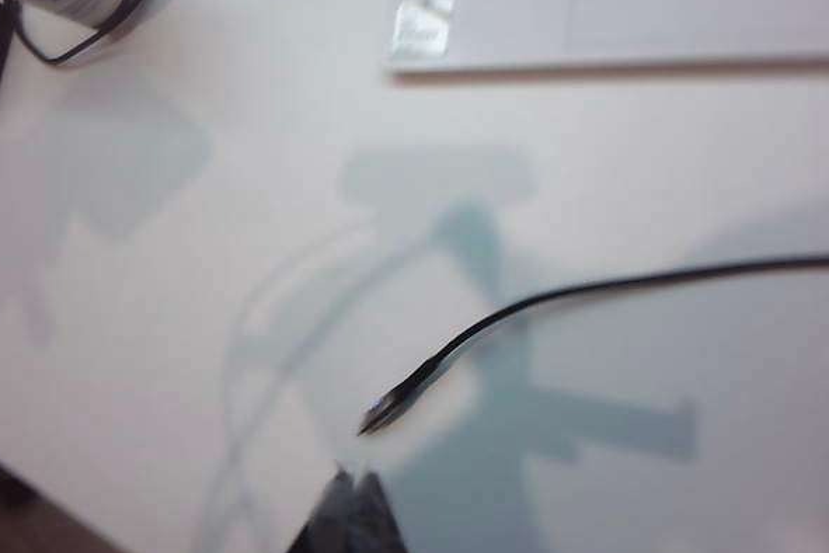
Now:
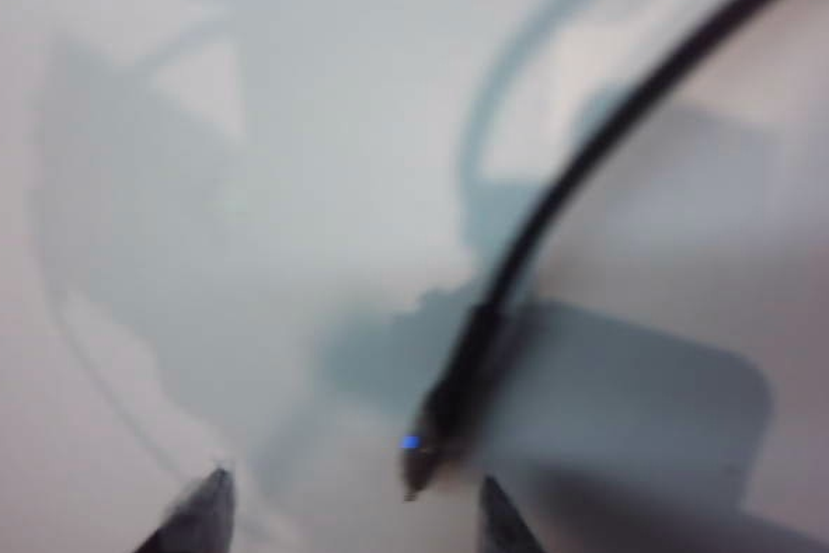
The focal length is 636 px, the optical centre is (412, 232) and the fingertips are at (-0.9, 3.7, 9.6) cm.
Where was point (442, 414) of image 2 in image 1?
[398, 394]
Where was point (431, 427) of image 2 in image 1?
[389, 399]
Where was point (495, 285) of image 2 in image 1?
[444, 348]
